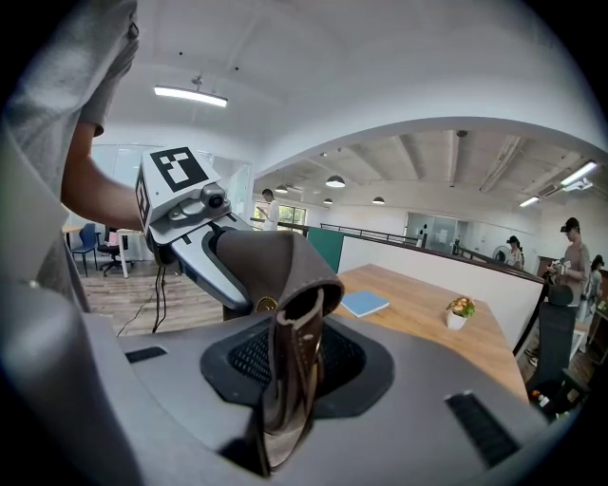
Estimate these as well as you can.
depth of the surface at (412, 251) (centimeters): 101
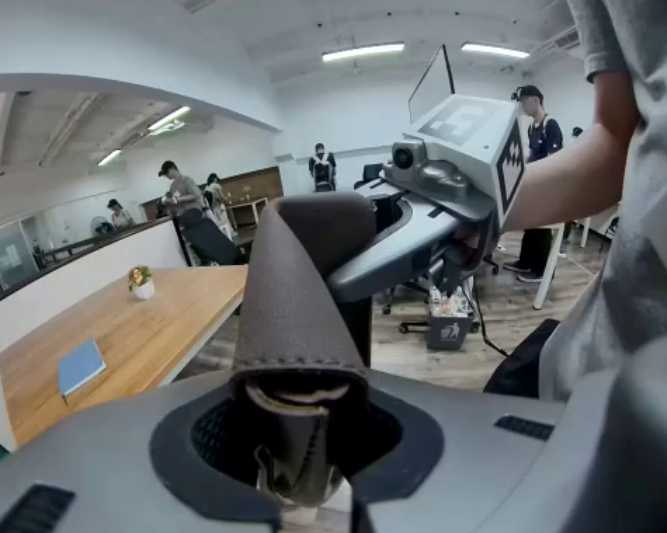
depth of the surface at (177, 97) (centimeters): 137
